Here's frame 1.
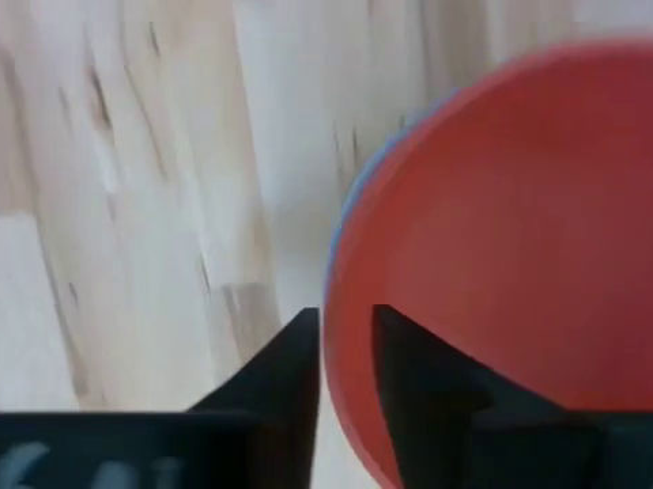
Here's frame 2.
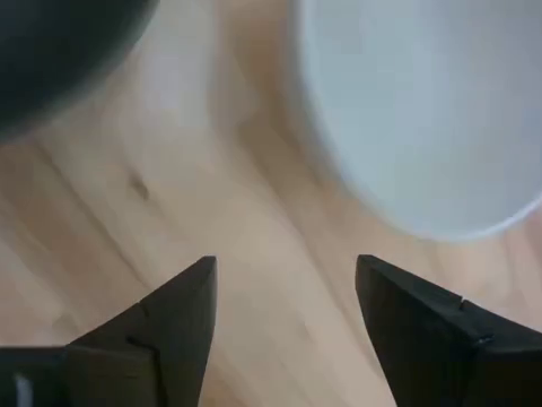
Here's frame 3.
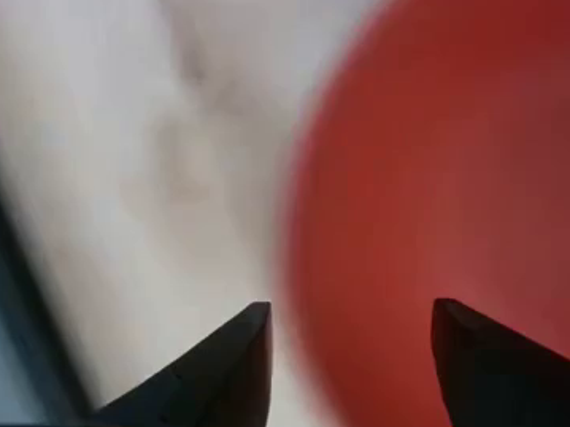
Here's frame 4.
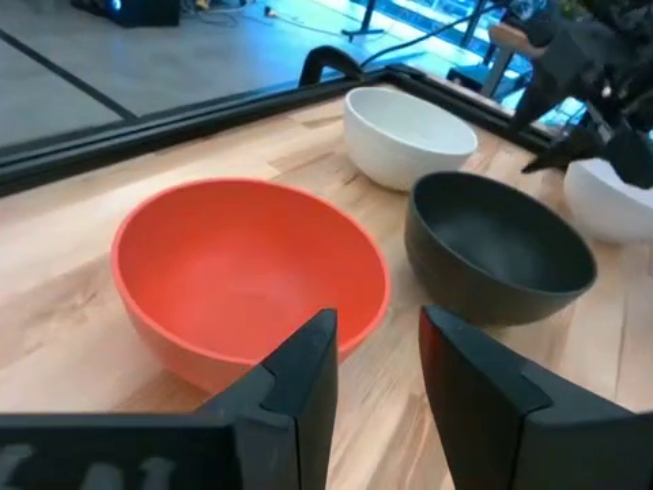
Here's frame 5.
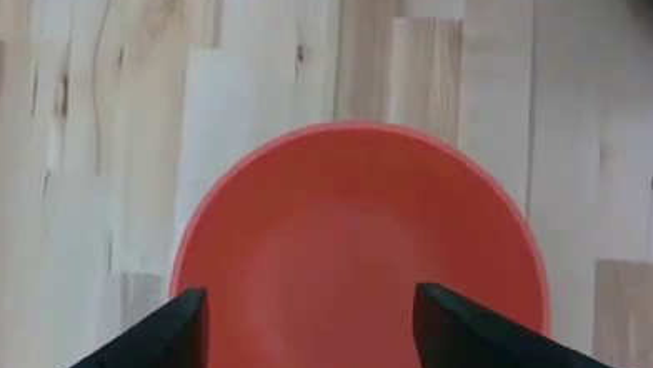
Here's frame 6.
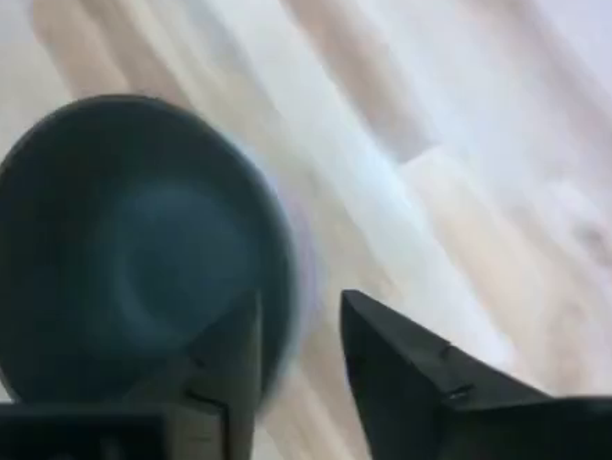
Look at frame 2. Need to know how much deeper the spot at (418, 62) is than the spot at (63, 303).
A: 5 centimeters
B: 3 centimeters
A

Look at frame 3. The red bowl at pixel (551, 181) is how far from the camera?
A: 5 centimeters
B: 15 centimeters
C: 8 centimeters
B

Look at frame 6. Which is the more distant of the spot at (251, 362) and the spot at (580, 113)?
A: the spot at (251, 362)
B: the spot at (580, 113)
B

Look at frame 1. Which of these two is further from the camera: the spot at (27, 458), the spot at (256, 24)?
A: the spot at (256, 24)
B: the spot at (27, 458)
A

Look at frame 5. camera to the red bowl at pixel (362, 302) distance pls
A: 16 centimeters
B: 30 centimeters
B

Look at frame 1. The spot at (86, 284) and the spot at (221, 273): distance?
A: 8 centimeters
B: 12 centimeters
A

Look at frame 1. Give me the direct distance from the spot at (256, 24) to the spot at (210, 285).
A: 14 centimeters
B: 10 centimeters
A

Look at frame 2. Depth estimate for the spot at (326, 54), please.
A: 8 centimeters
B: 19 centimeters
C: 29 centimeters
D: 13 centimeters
B

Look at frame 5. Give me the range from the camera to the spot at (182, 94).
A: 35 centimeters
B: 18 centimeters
A

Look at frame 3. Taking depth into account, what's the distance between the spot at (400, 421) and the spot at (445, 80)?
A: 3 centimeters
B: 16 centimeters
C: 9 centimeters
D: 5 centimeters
C

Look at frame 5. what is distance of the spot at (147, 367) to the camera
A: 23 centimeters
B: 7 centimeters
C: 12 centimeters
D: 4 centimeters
B

